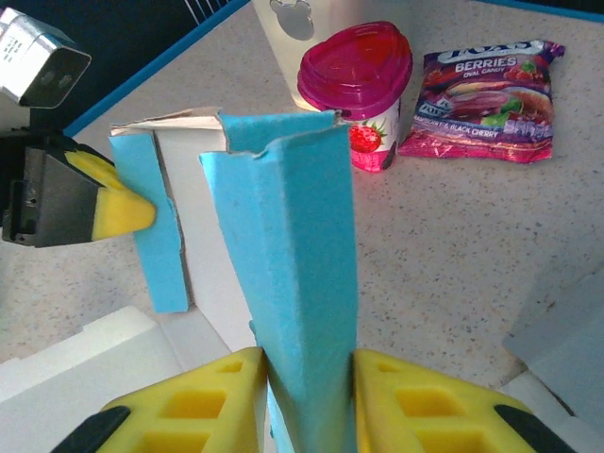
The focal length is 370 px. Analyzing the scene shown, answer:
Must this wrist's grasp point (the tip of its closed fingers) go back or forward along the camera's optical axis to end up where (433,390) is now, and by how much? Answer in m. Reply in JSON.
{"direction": "back", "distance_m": 0.022}

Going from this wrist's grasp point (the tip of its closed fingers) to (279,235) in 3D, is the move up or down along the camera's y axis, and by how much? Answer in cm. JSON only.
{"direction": "up", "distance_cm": 3.4}

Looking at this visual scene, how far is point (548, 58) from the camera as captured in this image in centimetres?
34.7

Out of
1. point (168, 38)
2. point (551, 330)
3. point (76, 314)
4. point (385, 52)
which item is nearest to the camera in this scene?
point (551, 330)

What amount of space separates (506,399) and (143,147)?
0.229 meters

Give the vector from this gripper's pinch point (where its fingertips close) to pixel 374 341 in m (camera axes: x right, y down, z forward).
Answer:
(0.053, 0.051, 0.191)

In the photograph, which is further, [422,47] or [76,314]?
[422,47]

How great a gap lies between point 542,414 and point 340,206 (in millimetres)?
231

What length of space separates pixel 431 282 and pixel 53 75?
0.292m

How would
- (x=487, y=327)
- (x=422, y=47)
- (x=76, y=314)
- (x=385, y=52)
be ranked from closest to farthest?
(x=487, y=327) < (x=385, y=52) < (x=76, y=314) < (x=422, y=47)

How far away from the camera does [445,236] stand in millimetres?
312

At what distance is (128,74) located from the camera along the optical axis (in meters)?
0.653

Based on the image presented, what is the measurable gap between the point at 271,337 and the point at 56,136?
0.243m

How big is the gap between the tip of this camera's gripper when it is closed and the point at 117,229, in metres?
0.183

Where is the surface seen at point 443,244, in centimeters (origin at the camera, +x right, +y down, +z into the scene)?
(11.7, 1.2, 30.9)

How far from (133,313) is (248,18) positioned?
55.5 cm

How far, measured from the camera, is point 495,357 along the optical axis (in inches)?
10.01

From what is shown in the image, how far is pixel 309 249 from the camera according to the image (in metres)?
0.068

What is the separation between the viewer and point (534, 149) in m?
0.308

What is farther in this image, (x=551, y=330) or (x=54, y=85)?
(x=551, y=330)

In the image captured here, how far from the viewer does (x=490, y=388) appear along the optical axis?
24.6 cm

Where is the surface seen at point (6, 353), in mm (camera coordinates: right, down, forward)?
(-313, 130, 385)

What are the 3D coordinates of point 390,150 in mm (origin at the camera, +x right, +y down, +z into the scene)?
(81, -75, 346)

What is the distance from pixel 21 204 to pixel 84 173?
0.044 metres

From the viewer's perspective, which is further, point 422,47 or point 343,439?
point 422,47

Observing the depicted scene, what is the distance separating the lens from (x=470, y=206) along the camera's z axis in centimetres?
32.0

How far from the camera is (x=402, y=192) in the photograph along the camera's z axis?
0.348 m
